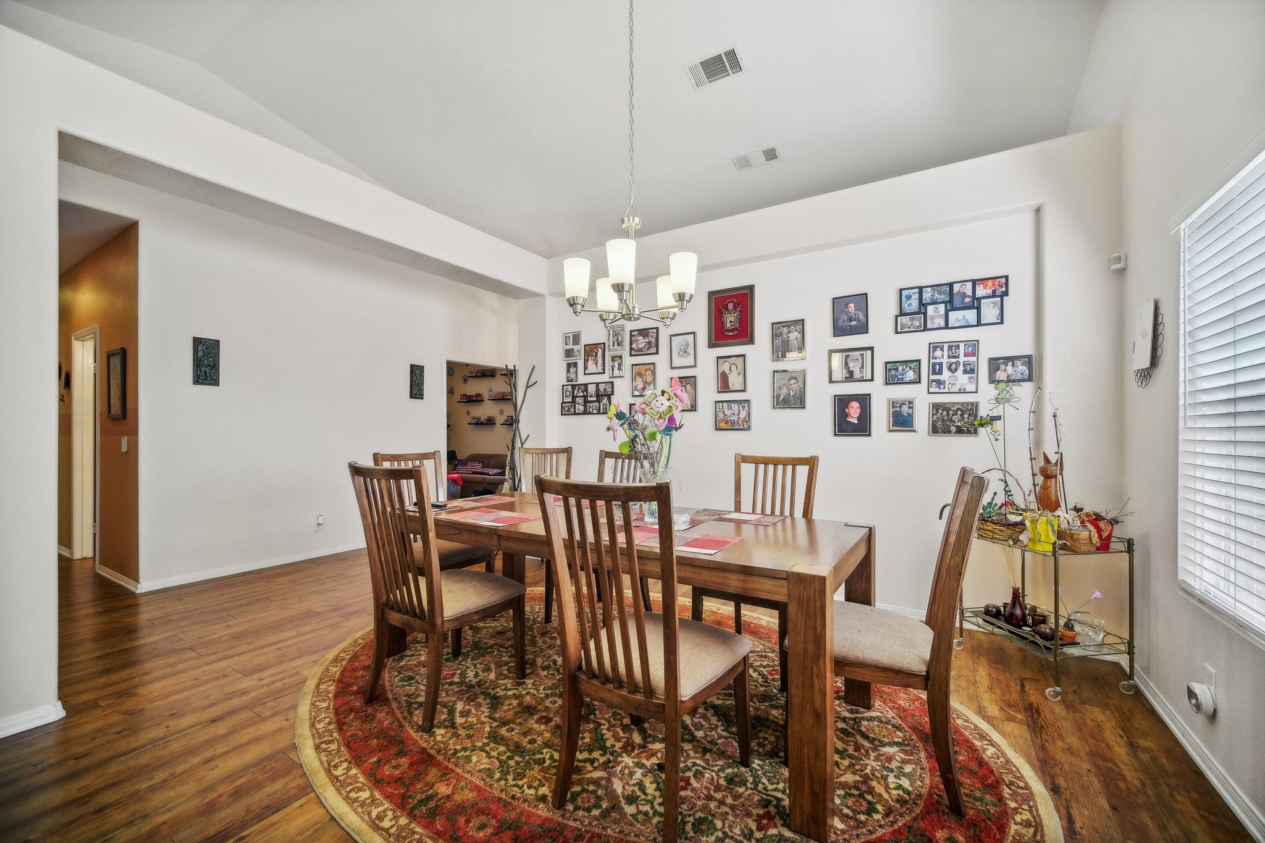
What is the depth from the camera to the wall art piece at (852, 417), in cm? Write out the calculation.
Opposite edges: (852, 394), (852, 436)
Physical span across the line of sight ≈ 28.2 cm
Apparent span = 436 - 394 = 42 px
Focal length ≈ 490 px
Depth = focal length * physical span / apparent span = 490 * 28.2 / 42 = 329.0 cm
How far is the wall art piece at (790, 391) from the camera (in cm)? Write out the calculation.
Opposite edges: (789, 369), (789, 408)
Physical span across the line of sight ≈ 27.8 cm
Apparent span = 408 - 369 = 39 px
Depth = focal length * physical span / apparent span = 490 * 27.8 / 39 = 349.3 cm
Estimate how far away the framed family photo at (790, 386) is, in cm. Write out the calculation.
Opposite edges: (789, 369), (789, 408)
Physical span across the line of sight ≈ 27.7 cm
Apparent span = 408 - 369 = 39 px
Depth = focal length * physical span / apparent span = 490 * 27.7 / 39 = 348.0 cm
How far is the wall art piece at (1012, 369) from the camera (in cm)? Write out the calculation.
Opposite edges: (988, 371), (1033, 368)
Physical span across the line of sight ≈ 25.5 cm
Apparent span = sqrt((1033 - 988)^2 + (371 - 368)^2) = 45 px
Depth = focal length * physical span / apparent span = 490 * 25.5 / 45 = 277.7 cm
